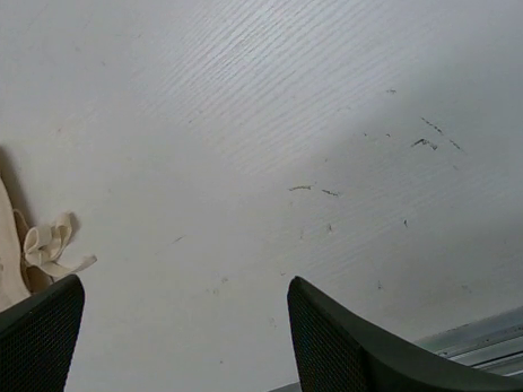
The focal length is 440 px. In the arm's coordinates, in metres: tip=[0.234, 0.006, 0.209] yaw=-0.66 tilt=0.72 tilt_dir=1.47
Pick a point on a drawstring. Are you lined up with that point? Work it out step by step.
Drawstring: at (48, 240)
Spot straight below the gripper: (310, 183)
Offset right in the image ~ -0.241 m
Offset up in the image ~ -0.072 m
Image right, in the arm's axes = (cos(yaw), sin(yaw)) = (cos(-0.66), sin(-0.66)) = (0.790, -0.613)
Image up, in the arm's axes = (-sin(yaw), cos(yaw)) = (0.613, 0.790)
Move = offset right * image right + offset up * image up = -0.241 * (0.790, -0.613) + (-0.072) * (0.613, 0.790) = (-0.235, 0.091) m
New position = tip + move = (0.234, 0.006) + (-0.235, 0.091) = (-0.001, 0.097) m
Distance to move = sqrt((-0.235)**2 + 0.091**2) = 0.252 m
Lined up (within 0.02 m)? 0.252 >= 0.02, so no
